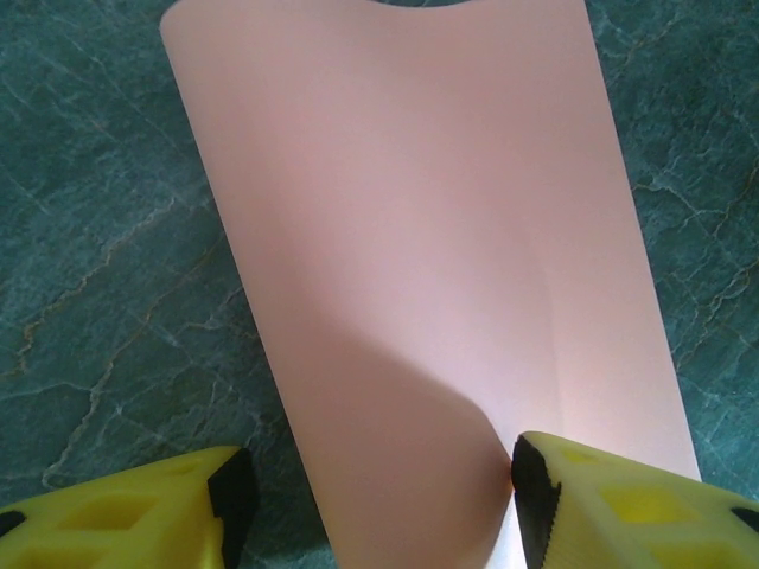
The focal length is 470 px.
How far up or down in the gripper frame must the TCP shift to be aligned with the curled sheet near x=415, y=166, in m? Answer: 0.053 meters up.
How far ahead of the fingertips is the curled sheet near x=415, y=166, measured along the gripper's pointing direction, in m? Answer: 0.025 meters.
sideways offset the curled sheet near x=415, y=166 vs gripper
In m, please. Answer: 0.007 meters right.
